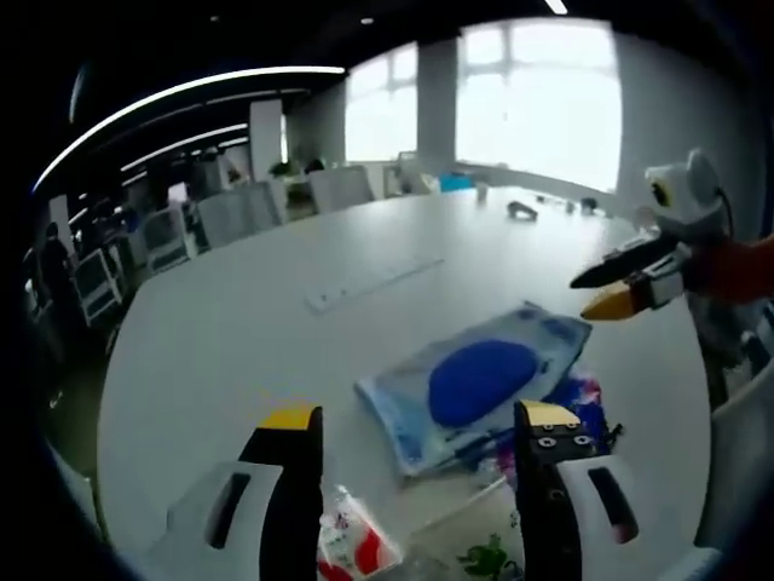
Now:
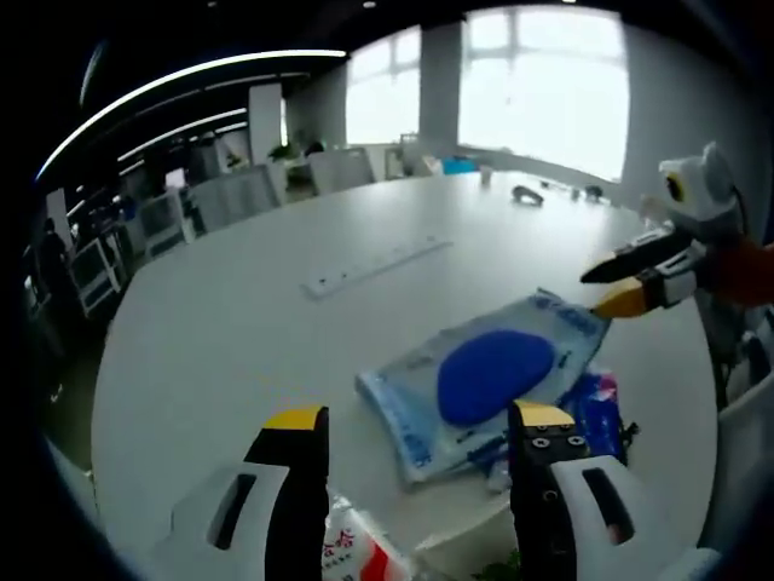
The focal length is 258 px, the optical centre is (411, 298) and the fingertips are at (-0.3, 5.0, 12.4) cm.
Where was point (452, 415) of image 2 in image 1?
[442, 417]
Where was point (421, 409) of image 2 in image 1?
[414, 412]
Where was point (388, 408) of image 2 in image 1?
[384, 411]
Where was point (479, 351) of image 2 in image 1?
[467, 360]
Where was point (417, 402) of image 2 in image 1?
[411, 406]
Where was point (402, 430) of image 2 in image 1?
[396, 430]
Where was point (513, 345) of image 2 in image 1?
[498, 354]
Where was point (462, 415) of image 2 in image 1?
[451, 417]
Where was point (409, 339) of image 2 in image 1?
[403, 350]
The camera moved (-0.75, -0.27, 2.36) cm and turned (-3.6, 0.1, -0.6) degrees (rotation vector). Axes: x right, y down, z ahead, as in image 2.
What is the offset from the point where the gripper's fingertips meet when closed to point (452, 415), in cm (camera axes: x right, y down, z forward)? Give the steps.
Match in image 1: (442, 417)
Lens distortion: small
With the camera's turn undone = (442, 417) rotated by (3.6, -0.1, 0.6) degrees = (440, 398)
Shift in y = 398 - 415 = -17 px
Pixels from centre = 398 - 298 = 100 px
Depth = (focal length · move down - pixels from centre · move ahead) / shift = (258 · (-0.27) - 100 · 2.36) / (-17) = (-69.66 - 236) / (-17) = -305.66 / (-17) = 18.0 cm
Right of the camera ≈ 3.1 cm
Down from the camera ≈ 8.9 cm
From the fingertips = (right, down, depth) - fingertips = (3.1, 8.9, 18.0) - (-0.3, 5.0, 12.4) = (3.4, 3.9, 5.6) cm
Is that point where the fingertips would close? no
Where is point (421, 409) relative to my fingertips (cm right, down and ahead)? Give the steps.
Match in image 1: (414, 412)
Lens distortion: small
With the camera's turn undone = (414, 412) rotated by (3.6, -0.1, 0.6) degrees = (412, 393)
Shift in y = 393 - 409 = -16 px
Pixels from centre = 393 - 298 = 95 px
Depth = (focal length · move down - pixels from centre · move ahead) / shift = (258 · (-0.27) - 95 · 2.36) / (-16) = (-69.66 - 224.2) / (-16) = -293.86 / (-16) = 18.4 cm
Right of the camera ≈ 0.7 cm
Down from the camera ≈ 8.5 cm
From the fingertips = (right, down, depth) - fingertips = (0.7, 8.5, 18.4) - (-0.3, 5.0, 12.4) = (1.0, 3.5, 6.0) cm
Is that point where the fingertips would close? no
